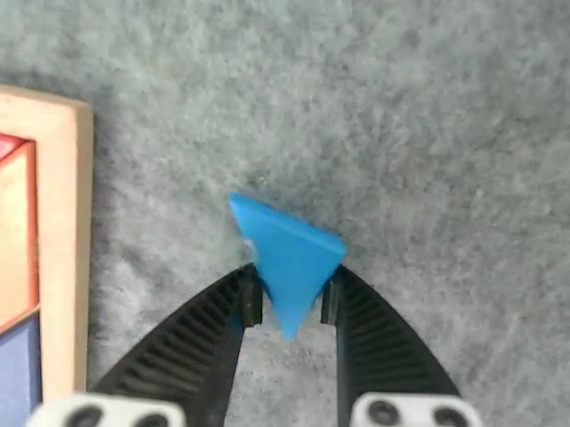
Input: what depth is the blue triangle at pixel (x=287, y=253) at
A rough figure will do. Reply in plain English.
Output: Somewhere near 11 centimetres.
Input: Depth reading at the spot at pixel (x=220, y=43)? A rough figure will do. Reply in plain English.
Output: 10 centimetres or so.
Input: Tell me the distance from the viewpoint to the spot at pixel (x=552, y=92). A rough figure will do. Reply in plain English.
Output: It's 10 centimetres away.
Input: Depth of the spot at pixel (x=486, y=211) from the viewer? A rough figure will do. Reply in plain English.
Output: Roughly 11 centimetres from the viewpoint.
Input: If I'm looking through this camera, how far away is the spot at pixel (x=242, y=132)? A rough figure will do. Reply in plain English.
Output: The spot at pixel (x=242, y=132) sits about 11 centimetres away.
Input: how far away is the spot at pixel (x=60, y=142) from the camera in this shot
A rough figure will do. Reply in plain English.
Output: Approximately 10 centimetres.
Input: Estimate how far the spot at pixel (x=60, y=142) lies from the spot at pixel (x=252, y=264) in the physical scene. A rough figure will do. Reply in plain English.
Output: I get 6 centimetres.
